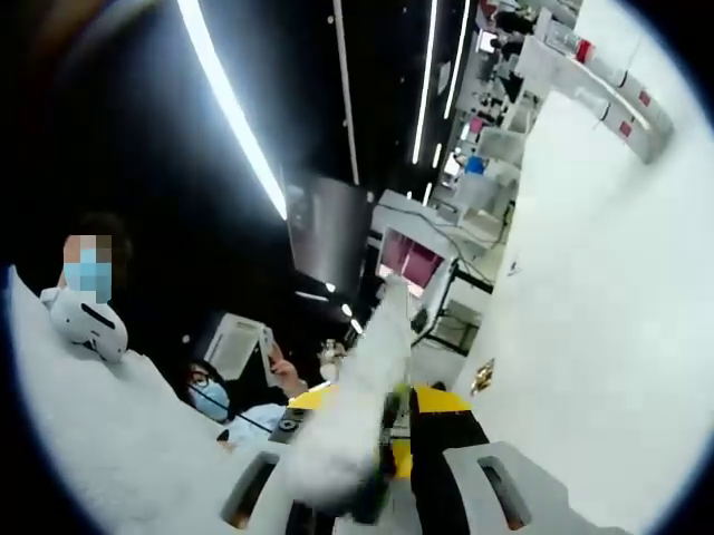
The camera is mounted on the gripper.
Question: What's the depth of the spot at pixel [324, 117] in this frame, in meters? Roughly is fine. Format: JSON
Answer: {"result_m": 2.4}

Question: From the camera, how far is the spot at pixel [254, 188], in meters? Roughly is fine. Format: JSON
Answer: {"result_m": 2.1}

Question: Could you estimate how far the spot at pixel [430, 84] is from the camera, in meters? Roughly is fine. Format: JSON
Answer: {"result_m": 3.6}

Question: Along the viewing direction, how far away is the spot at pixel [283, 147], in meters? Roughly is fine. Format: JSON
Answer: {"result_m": 2.2}

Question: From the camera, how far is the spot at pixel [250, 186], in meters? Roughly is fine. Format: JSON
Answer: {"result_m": 2.0}

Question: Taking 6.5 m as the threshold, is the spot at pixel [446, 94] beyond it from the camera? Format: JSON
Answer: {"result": false}

